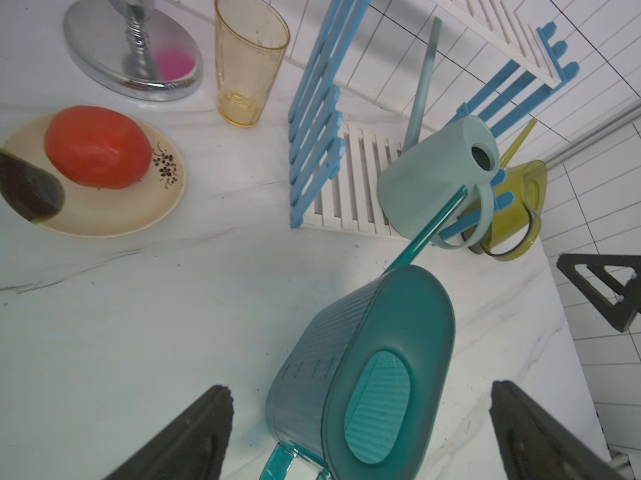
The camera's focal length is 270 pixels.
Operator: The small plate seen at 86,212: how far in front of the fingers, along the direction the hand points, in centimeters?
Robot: 20.0 cm.
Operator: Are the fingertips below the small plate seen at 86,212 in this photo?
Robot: Yes.
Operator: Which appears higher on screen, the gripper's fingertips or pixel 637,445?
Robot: The gripper's fingertips.
